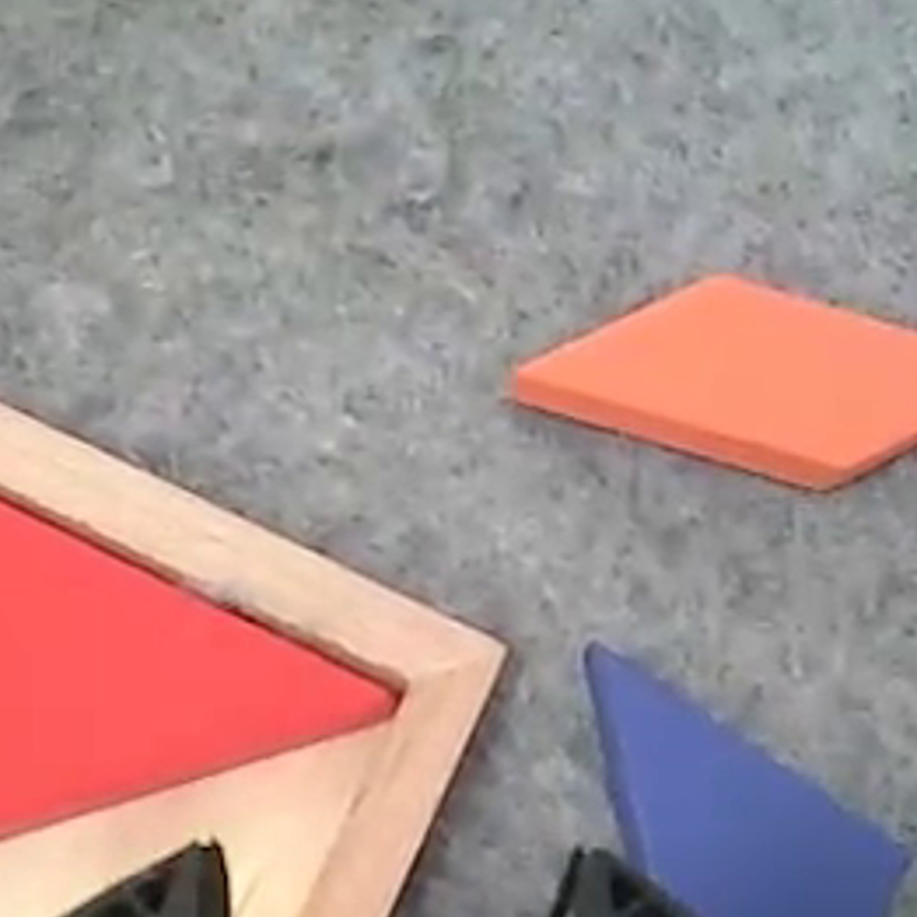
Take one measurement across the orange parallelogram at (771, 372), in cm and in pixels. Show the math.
Physical span ≈ 2.8 cm
Edge pixels: (742, 471), (794, 296)
Span in the image = √((794 - 742)² + (471 - 296)²) = 183 px
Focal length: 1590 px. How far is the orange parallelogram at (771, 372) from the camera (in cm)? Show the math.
Distance from the camera = focal length · physical span / span in the image = 1590 · 2.8 / 183 = 24.3 cm
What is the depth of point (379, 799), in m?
0.204
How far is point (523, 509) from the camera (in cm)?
22.5
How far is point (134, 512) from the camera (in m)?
0.215
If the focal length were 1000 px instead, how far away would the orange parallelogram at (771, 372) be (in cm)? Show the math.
Distance from the camera = focal length · physical span / span in the image = 1000 · 2.8 / 183 = 15.3 cm
